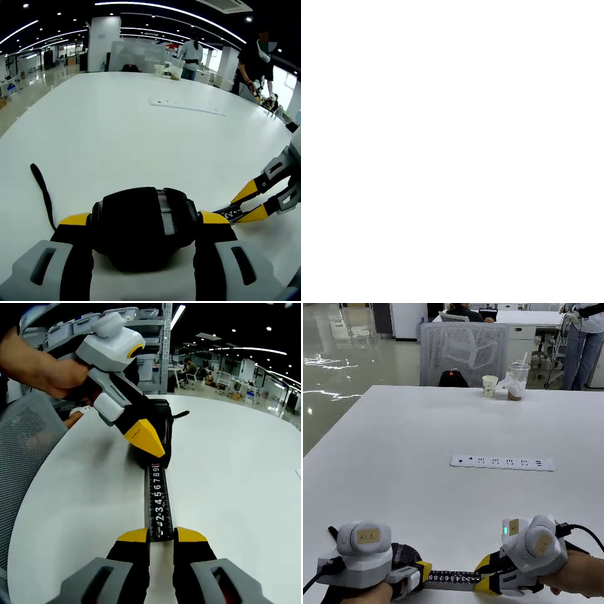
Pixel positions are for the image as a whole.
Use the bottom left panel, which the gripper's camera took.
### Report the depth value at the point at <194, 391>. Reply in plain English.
From where the picture was taken, the point at <194, 391> is about 3617 millimetres away.

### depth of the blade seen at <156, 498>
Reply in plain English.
The camera sees the blade seen at <156, 498> at a depth of 133 millimetres.

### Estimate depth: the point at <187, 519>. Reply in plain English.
The estimated depth of the point at <187, 519> from the camera is 133 millimetres.

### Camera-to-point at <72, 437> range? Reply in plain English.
In this image, the depth of the point at <72, 437> is roughly 282 millimetres.

